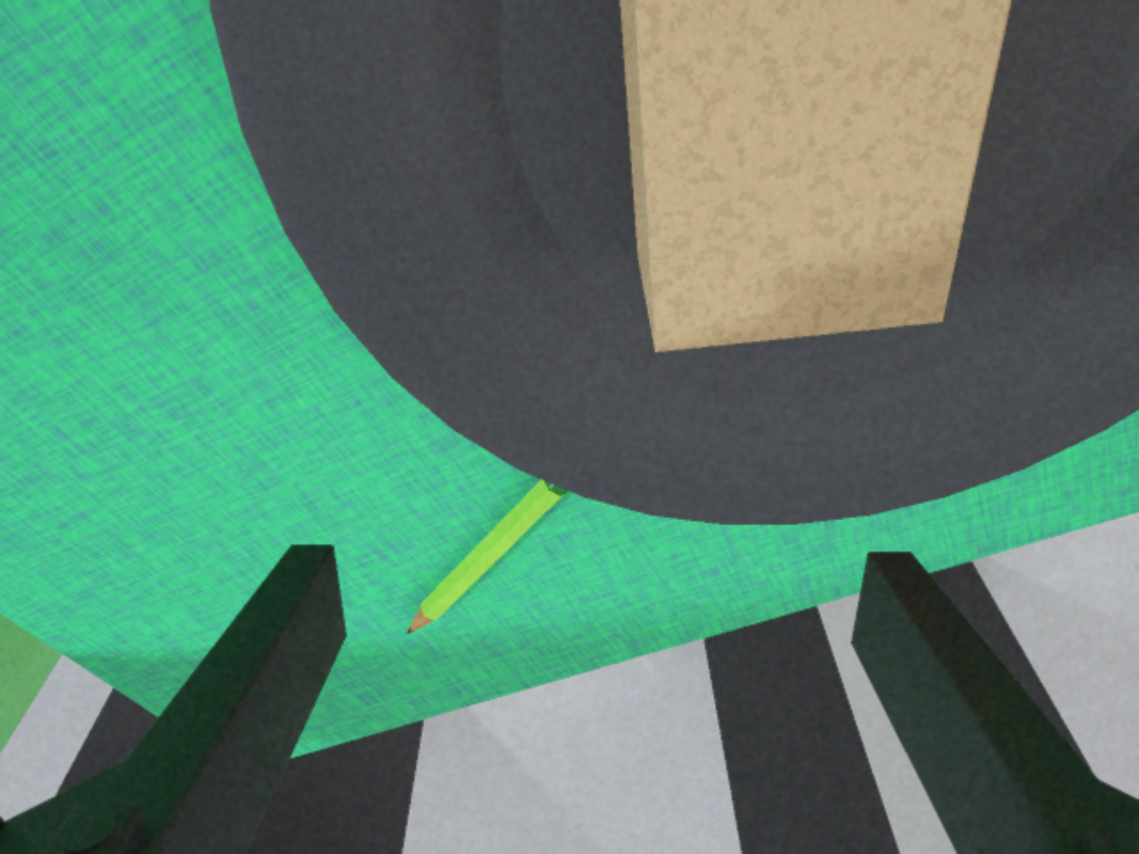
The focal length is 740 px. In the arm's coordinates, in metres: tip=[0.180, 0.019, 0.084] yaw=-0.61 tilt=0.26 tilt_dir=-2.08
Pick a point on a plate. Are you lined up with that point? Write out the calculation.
Plate: at (534, 289)
Going straight down, the gripper lands at: (585, 318)
Gap right in the image: about -0.014 m
Gap up in the image: about 0.009 m
Image right, in the arm's axes = (cos(yaw), sin(yaw)) = (cos(-0.61), sin(-0.61)) = (0.820, -0.573)
Image up, in the arm's axes = (-sin(yaw), cos(yaw)) = (0.573, 0.820)
Move = gap right * image right + gap up * image up = -0.014 * (0.820, -0.573) + 0.009 * (0.573, 0.820) = (-0.006, 0.015) m
New position = tip + move = (0.180, 0.019) + (-0.006, 0.015) = (0.174, 0.034) m
Distance to move = sqrt((-0.006)^2 + 0.015^2) = 0.016 m
Lined up (within 0.02 m)? 0.016 < 0.02, so yes
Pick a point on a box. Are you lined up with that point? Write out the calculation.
Box: at (803, 161)
Going straight down, the gripper lands at: (585, 318)
Gap right in the image: about 0.036 m
Gap up in the image: about 0.055 m
Image right, in the arm's axes = (cos(yaw), sin(yaw)) = (cos(-0.61), sin(-0.61)) = (0.820, -0.573)
Image up, in the arm's axes = (-sin(yaw), cos(yaw)) = (0.573, 0.820)
Move = gap right * image right + gap up * image up = 0.036 * (0.820, -0.573) + 0.055 * (0.573, 0.820) = (0.061, 0.024) m
New position = tip + move = (0.180, 0.019) + (0.061, 0.024) = (0.241, 0.043) m
Distance to move = sqrt(0.061^2 + 0.024^2) = 0.066 m
Lined up (within 0.02 m)? 0.066 >= 0.02, so no
